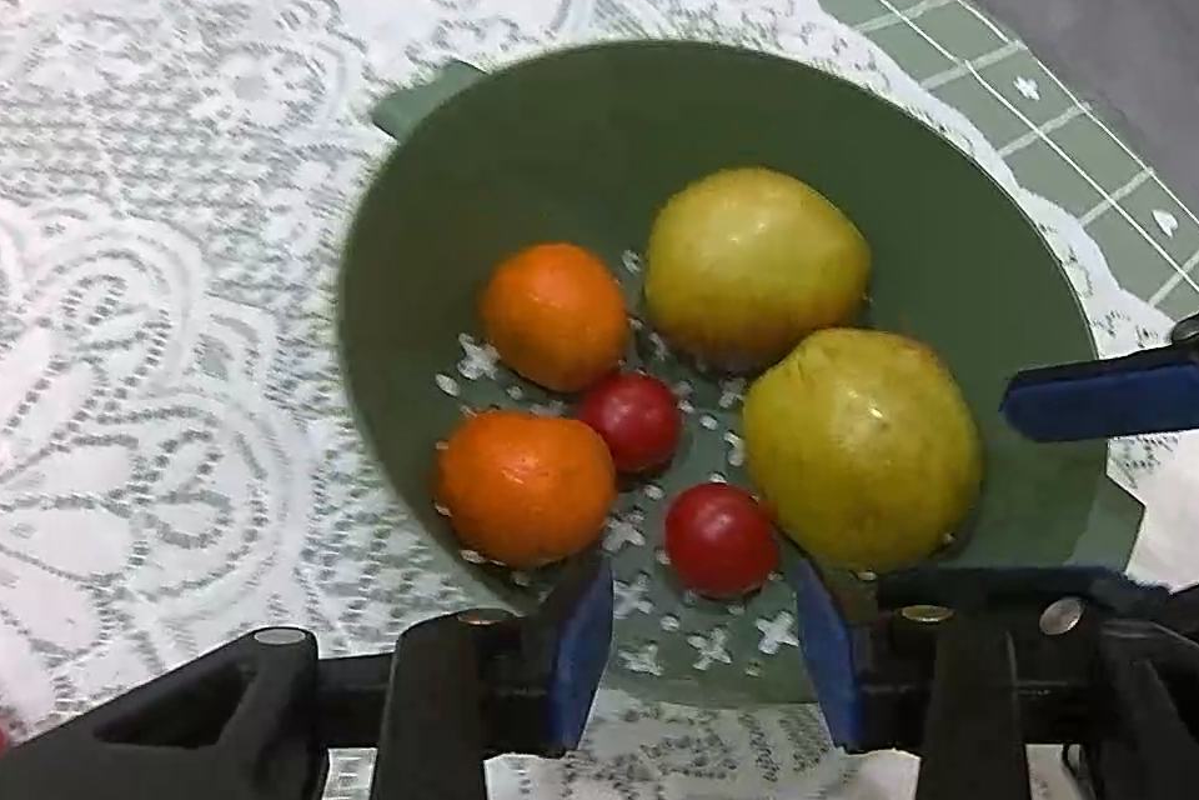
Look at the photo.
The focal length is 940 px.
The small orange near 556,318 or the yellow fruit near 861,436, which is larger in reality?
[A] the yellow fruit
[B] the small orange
A
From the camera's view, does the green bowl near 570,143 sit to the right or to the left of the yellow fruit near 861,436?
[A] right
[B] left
B
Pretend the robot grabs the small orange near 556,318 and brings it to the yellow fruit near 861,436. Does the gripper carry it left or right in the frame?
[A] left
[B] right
B
